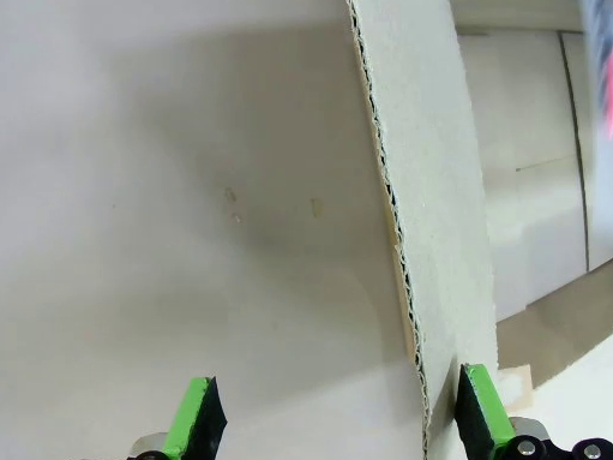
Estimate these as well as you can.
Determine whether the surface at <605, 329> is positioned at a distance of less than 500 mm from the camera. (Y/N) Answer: Y
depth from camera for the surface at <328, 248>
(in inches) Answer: The surface at <328, 248> sits about 11.6 in away.
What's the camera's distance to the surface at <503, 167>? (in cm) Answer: It's roughly 33.2 cm from the lens.
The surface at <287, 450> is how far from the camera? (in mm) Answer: Looks like 303 mm.
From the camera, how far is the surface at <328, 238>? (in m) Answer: It's roughly 0.294 m from the lens.
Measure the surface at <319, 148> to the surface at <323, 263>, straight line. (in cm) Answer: Somewhere around 7.8 cm.
